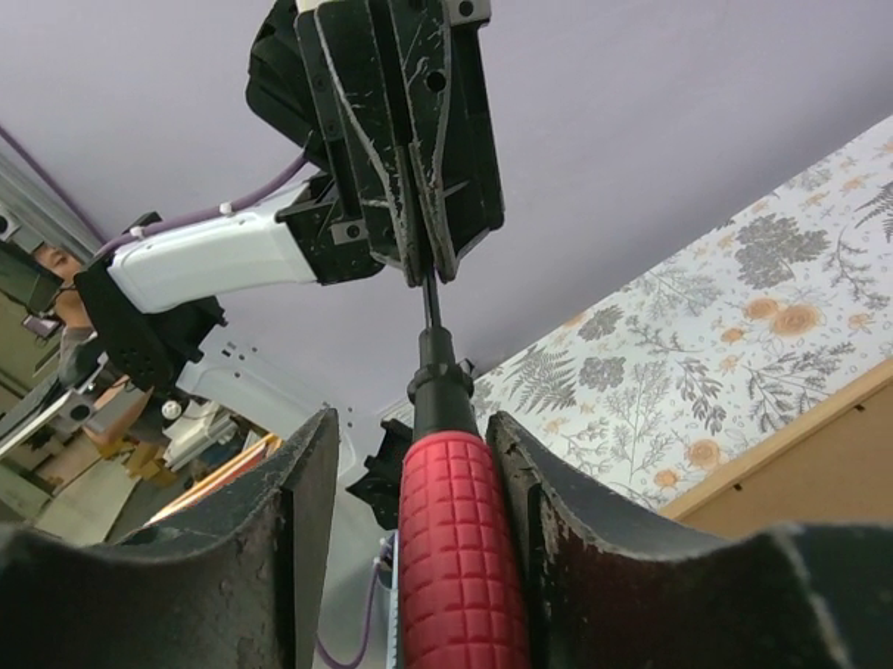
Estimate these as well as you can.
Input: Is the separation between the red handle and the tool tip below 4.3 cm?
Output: Nope
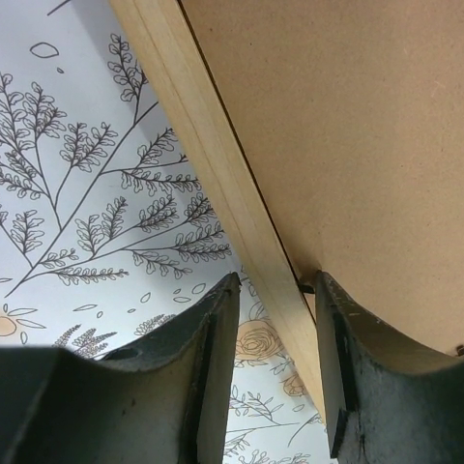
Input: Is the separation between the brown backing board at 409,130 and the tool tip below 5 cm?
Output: Nope
